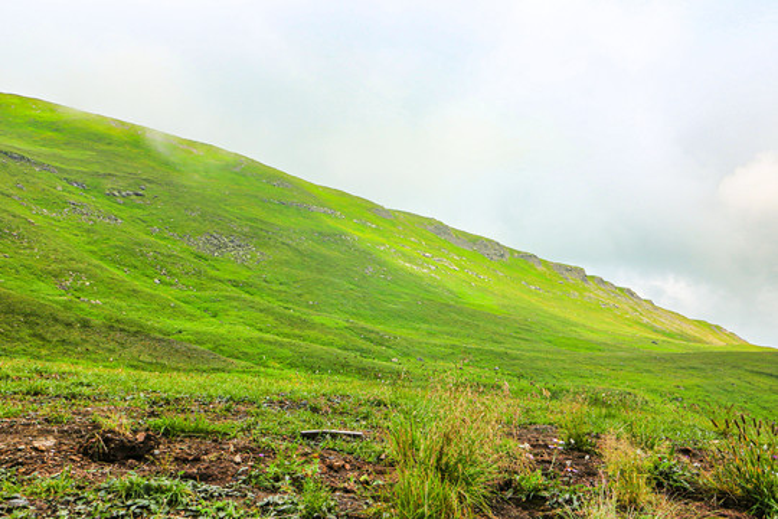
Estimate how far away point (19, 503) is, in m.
5.164
